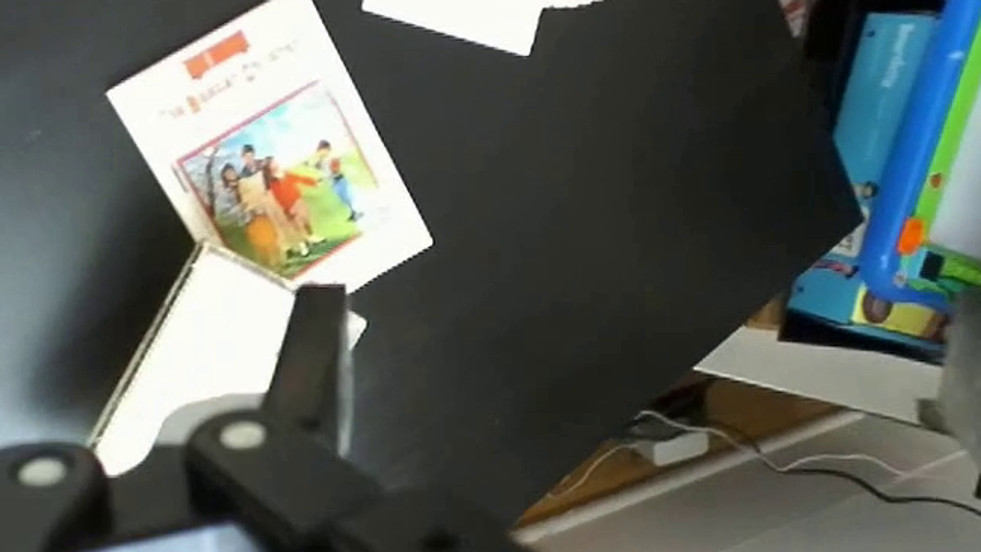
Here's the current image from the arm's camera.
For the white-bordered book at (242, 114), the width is 13.7 cm.
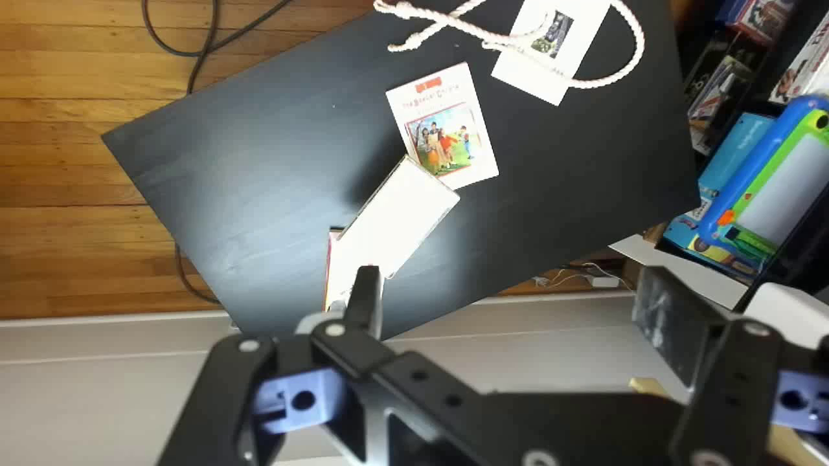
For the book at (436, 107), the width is 13.5 cm.
